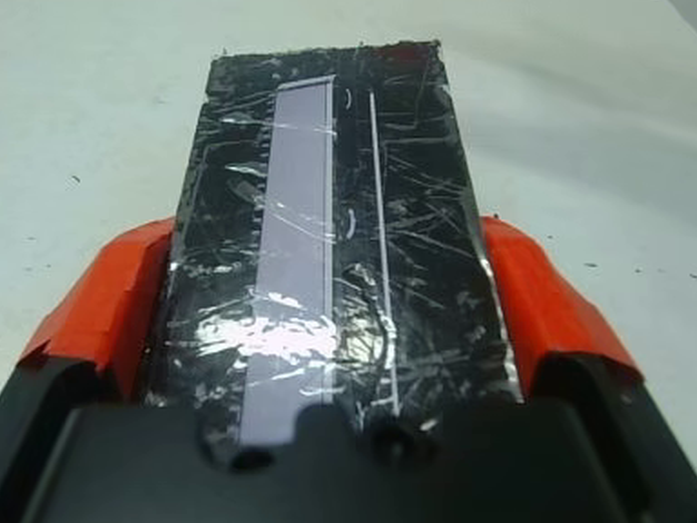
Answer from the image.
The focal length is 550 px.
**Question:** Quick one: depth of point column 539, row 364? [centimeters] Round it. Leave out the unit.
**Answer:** 9

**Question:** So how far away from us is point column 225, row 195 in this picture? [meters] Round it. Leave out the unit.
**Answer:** 0.12

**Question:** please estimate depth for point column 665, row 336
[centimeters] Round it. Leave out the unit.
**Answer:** 16

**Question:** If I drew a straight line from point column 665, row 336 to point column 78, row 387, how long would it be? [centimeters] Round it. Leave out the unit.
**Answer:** 15

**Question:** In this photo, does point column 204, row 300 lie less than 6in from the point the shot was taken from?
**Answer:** Yes

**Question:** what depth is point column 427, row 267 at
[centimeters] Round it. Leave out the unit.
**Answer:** 10

